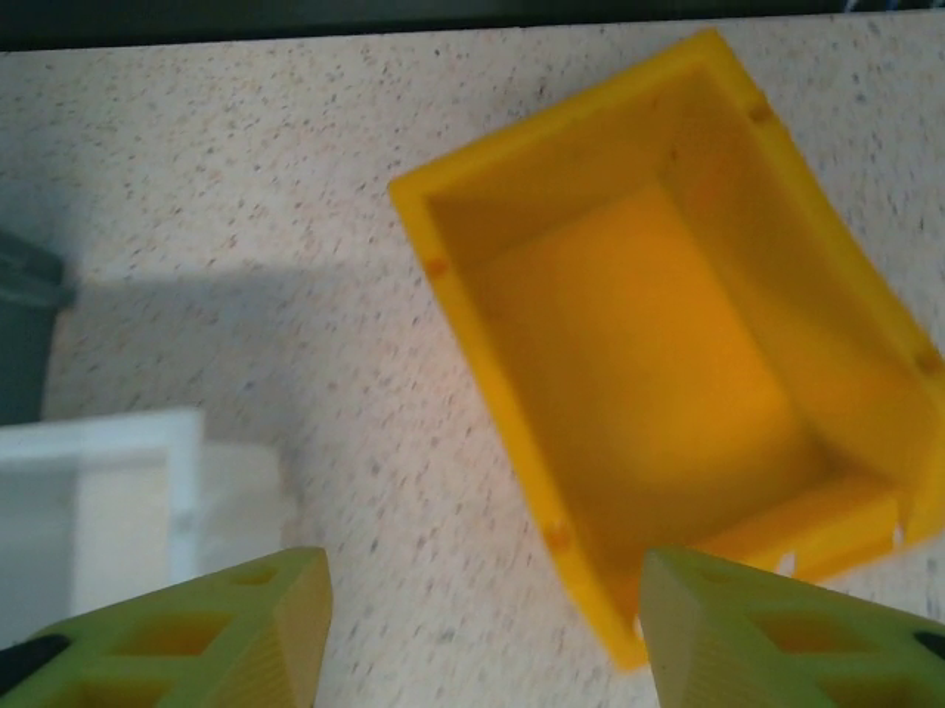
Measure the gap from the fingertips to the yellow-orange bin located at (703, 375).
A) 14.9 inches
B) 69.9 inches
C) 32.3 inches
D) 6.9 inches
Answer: D
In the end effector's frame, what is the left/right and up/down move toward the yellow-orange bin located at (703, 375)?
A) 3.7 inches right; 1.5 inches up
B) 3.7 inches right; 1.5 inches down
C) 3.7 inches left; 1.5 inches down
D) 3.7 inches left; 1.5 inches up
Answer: B
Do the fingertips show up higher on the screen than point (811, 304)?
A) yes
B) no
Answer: B
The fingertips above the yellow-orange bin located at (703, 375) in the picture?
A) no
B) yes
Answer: A
